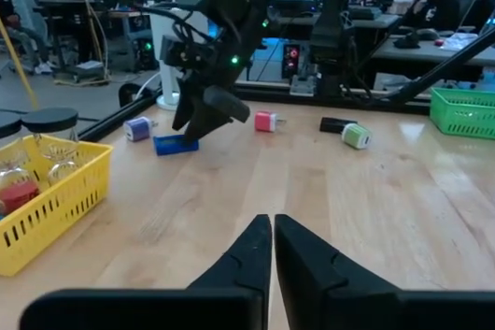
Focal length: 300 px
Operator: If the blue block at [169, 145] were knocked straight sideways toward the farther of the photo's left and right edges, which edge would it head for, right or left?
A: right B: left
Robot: A
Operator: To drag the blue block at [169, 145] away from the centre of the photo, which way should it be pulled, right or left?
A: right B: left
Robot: B
